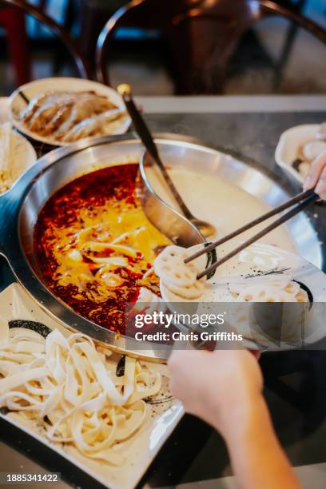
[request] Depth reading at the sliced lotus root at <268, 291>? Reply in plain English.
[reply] The camera is 82.5 cm from the sliced lotus root at <268, 291>.
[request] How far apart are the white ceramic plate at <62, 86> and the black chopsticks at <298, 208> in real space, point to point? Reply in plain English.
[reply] 46.8 cm or so.
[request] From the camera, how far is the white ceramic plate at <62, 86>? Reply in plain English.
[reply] Roughly 115.5 cm.
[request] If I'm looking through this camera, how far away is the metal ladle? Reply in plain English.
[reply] Its depth is about 104.8 cm.
